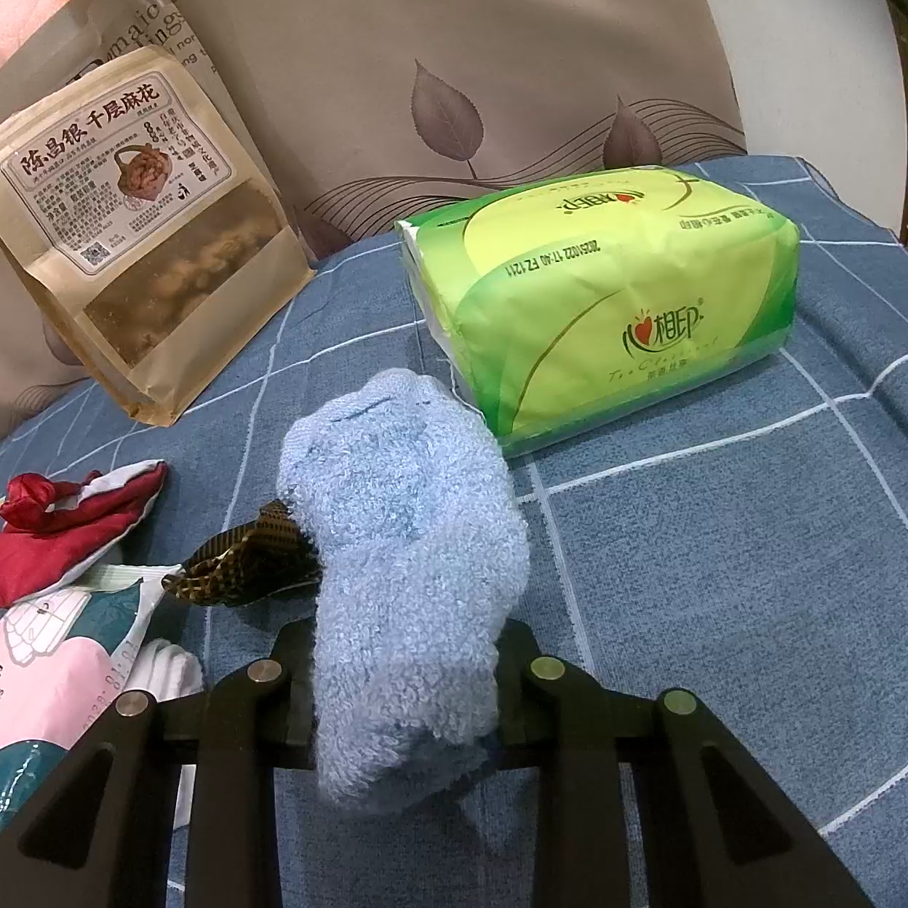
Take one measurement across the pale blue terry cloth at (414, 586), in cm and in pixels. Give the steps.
Real size ≈ 4.6 cm
Edges: (318, 600), (527, 571)
Size in pixels = √((527 - 318)² + (600 - 571)²) = 211 px
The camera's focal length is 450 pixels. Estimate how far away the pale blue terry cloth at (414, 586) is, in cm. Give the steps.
Depth = focal length · real size / size in pixels = 450 · 4.6 / 211 = 9.8 cm
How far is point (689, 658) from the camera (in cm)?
9.1
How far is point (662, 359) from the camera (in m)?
0.12
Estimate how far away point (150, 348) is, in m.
0.23
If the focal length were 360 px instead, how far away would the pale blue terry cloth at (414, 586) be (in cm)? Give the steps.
Depth = focal length · real size / size in pixels = 360 · 4.6 / 211 = 7.8 cm
